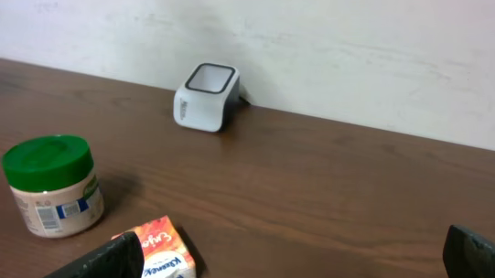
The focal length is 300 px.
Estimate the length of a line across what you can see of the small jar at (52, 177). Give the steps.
Physical size ~ 9.9 cm
Opposite edges: (39, 137), (71, 234)
Size in the image = sqrt((71 - 39)**2 + (234 - 137)**2) = 102 px
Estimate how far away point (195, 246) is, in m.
0.297
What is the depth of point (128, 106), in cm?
56.0
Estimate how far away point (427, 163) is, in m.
0.503
